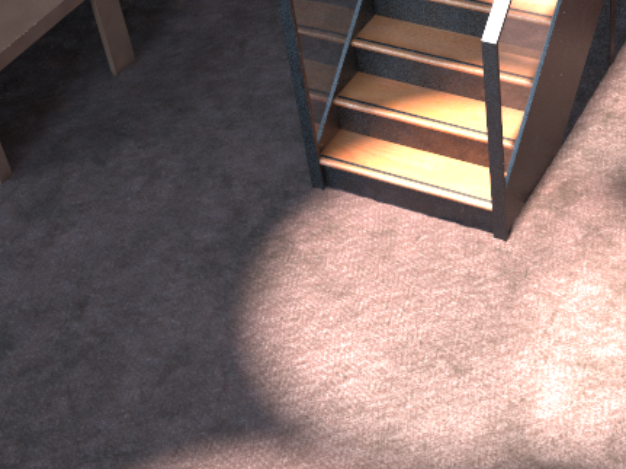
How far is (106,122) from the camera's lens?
803 centimetres

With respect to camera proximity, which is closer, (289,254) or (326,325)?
(326,325)

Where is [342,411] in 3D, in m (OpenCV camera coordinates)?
(0.14, 0.83, 6.12)

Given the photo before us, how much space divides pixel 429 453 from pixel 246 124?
2745mm

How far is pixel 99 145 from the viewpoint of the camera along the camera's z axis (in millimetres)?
7872

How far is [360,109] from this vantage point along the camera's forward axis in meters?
7.10

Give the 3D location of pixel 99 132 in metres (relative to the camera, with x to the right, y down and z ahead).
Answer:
(-1.29, -0.62, 7.97)

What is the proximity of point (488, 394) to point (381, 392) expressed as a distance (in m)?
0.51

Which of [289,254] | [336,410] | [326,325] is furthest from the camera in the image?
[289,254]

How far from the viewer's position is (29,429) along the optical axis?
20.8ft

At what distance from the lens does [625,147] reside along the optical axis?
23.7ft

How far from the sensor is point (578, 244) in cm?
670

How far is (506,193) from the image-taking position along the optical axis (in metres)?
6.67

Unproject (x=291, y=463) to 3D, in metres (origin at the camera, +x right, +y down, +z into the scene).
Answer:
(-0.09, 1.04, 5.94)

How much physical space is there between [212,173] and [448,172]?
144cm

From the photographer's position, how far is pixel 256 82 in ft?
26.7

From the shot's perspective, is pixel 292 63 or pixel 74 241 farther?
pixel 74 241

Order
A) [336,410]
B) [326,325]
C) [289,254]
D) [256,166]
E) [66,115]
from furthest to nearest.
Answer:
[66,115] > [256,166] > [289,254] > [326,325] > [336,410]

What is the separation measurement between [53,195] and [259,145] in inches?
47.7

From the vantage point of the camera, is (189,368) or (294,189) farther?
(294,189)

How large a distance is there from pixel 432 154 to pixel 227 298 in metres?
1.37

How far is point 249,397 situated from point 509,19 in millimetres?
2201

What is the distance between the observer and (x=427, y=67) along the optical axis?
7029 millimetres
